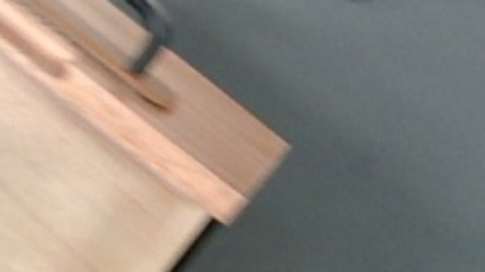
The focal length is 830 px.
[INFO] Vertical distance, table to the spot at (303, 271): 0.0 centimeters
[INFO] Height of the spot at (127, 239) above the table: 22.8 centimeters
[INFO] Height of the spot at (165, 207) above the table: 22.9 centimeters
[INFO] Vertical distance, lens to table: 63.4 centimeters
